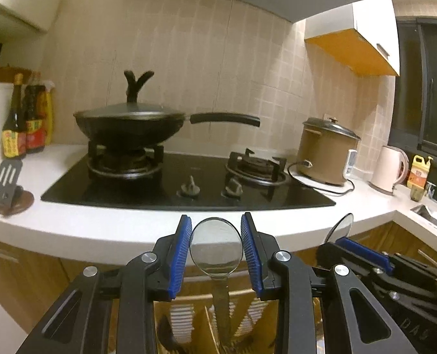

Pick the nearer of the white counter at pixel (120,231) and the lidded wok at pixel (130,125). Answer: white counter
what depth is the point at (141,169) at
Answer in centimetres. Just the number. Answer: 48.7
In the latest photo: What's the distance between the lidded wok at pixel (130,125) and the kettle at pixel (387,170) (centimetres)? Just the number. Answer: 111.4
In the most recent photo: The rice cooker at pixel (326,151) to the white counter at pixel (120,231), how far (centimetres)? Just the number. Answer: 72.9
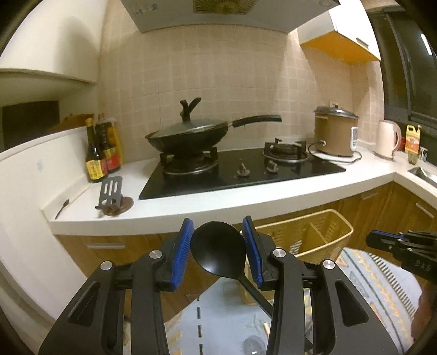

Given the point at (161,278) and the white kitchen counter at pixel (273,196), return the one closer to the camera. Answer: point at (161,278)
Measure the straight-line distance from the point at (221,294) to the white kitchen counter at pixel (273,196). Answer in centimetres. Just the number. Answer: 25.7
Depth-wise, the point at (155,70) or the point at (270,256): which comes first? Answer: point at (270,256)
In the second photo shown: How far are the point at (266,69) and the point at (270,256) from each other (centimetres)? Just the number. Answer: 101.9
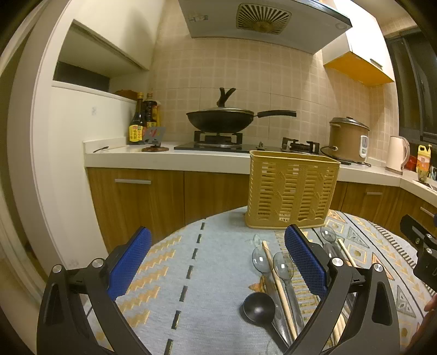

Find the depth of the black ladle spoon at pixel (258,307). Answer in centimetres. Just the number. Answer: 14.4
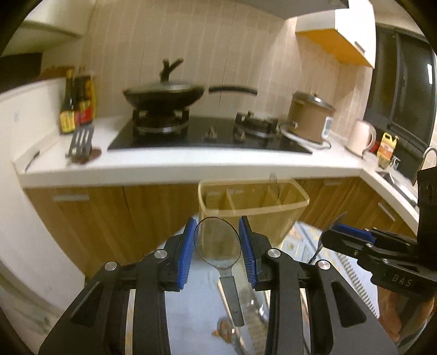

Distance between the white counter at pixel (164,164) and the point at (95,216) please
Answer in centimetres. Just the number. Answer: 29.1
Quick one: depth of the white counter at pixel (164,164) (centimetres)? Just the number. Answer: 36.9
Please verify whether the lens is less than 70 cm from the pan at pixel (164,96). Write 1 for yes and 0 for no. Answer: 1
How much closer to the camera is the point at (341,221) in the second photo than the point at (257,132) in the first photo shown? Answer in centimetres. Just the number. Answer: 68.3
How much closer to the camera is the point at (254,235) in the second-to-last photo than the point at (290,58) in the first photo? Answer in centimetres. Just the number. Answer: 52.1
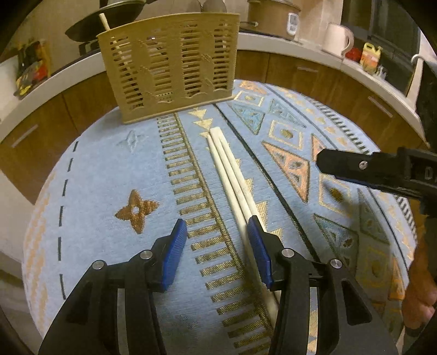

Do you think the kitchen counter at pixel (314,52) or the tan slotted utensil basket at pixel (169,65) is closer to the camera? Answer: tan slotted utensil basket
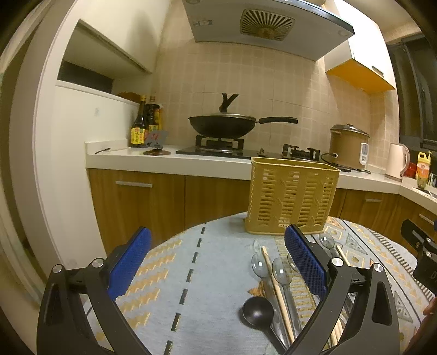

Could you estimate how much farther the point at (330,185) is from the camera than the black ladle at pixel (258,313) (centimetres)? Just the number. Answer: 14.1
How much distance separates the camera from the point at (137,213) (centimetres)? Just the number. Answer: 54.3
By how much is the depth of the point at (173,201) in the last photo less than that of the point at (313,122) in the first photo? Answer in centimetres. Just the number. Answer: 19.8
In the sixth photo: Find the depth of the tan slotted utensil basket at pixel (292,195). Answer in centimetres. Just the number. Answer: 29.4
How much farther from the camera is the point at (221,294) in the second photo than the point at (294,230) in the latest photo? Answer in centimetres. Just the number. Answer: 18.5
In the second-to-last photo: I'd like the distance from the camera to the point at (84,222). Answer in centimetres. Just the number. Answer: 12.6
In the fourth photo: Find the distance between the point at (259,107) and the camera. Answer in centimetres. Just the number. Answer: 96.4
